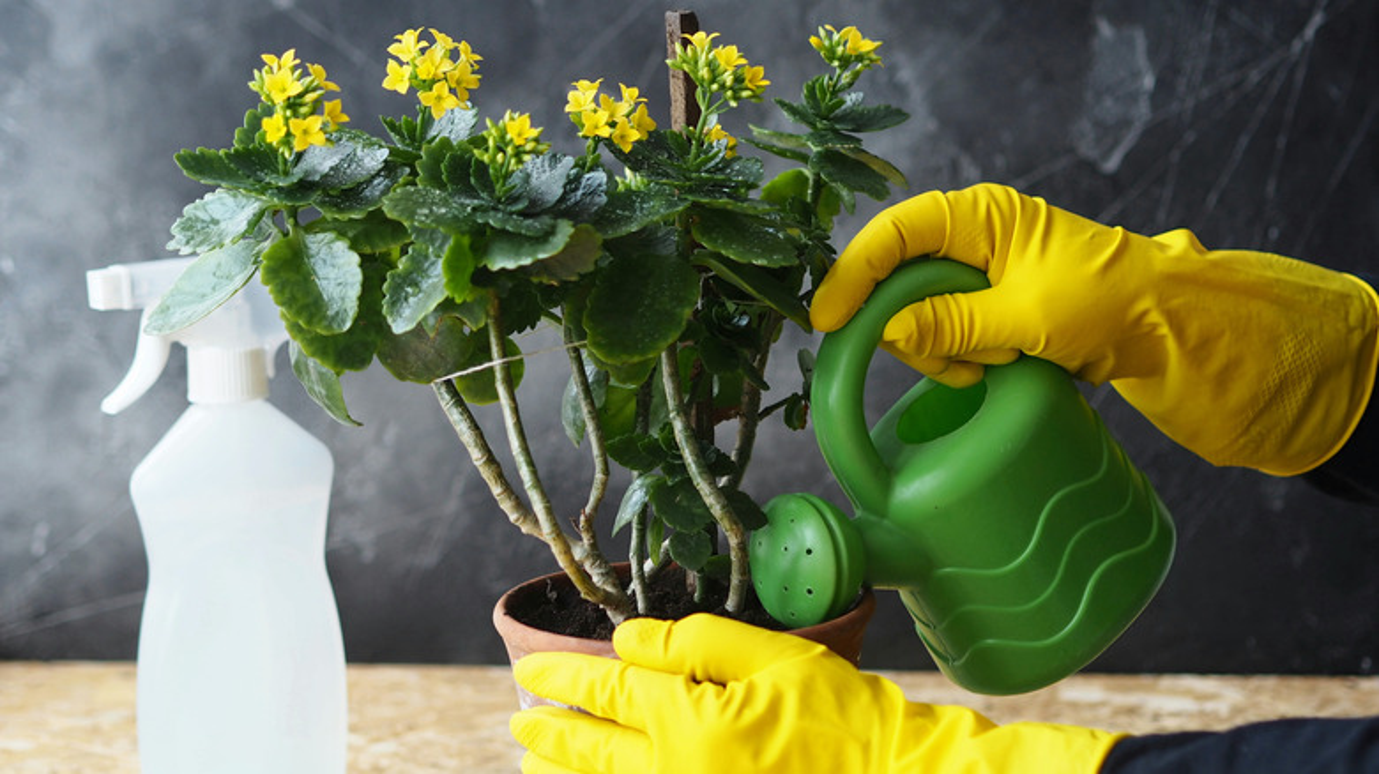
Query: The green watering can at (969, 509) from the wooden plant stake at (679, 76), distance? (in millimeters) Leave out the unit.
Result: 250
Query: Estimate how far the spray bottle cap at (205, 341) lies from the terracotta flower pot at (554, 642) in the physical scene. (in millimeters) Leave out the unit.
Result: 225
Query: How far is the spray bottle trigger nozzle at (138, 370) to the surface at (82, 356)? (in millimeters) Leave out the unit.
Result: 403
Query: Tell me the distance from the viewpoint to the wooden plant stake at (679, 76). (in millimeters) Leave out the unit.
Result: 881
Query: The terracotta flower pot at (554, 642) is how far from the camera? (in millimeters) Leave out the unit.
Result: 835
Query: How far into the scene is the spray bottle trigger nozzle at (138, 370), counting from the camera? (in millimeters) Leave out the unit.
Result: 888
